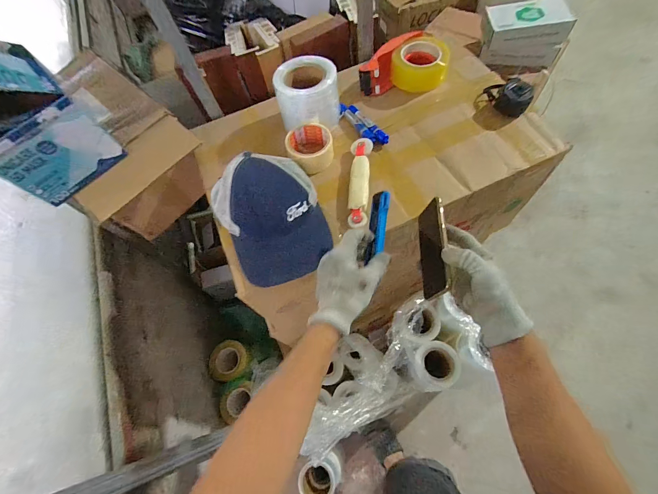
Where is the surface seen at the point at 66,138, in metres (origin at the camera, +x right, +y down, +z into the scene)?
(-0.444, -0.182, 0.503)

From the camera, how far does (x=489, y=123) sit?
61.0cm

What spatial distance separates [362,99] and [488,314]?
549 mm

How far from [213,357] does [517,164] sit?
1.064 meters

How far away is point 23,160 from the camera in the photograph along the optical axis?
0.481m

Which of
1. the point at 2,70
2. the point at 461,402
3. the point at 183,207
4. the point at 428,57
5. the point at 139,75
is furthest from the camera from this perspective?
the point at 139,75

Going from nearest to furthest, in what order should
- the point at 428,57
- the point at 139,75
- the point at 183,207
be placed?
1. the point at 428,57
2. the point at 183,207
3. the point at 139,75

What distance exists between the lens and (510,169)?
0.556m

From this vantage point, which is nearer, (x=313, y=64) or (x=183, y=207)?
(x=313, y=64)

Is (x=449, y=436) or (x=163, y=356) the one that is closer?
(x=163, y=356)

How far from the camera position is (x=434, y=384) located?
2.723 feet

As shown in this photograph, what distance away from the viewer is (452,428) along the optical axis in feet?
3.754

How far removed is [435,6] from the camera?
183.2 centimetres

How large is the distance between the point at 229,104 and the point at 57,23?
145.1 centimetres

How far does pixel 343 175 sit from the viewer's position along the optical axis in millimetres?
599

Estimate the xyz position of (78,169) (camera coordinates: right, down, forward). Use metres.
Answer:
(-0.460, -0.143, 0.547)

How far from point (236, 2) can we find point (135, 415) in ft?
3.433

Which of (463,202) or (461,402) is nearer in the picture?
(463,202)

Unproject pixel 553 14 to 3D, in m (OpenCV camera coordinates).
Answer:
(0.964, -0.997, 1.278)

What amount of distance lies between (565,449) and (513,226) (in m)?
1.388

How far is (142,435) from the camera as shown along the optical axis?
2.118 feet

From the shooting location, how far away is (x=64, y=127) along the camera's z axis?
0.489 metres

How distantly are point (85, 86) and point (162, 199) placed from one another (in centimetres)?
32.5
